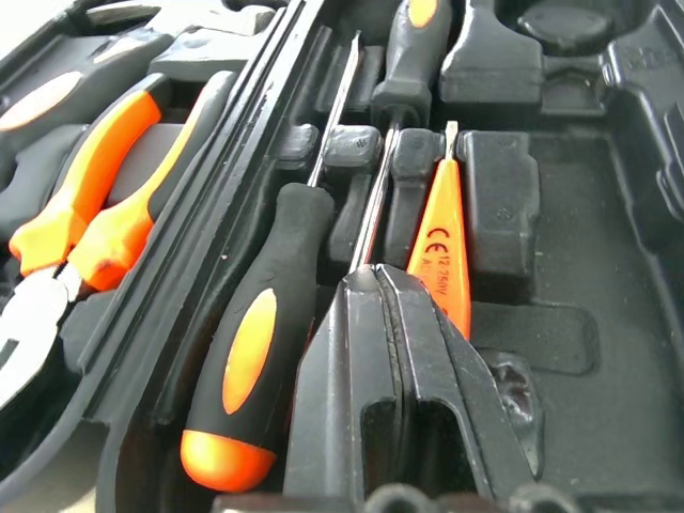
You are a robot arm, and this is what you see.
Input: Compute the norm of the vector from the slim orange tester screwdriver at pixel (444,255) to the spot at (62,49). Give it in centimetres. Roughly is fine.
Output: 23
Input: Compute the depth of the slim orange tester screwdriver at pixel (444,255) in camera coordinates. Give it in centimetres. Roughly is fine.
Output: 11
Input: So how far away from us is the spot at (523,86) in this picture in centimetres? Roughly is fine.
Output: 15
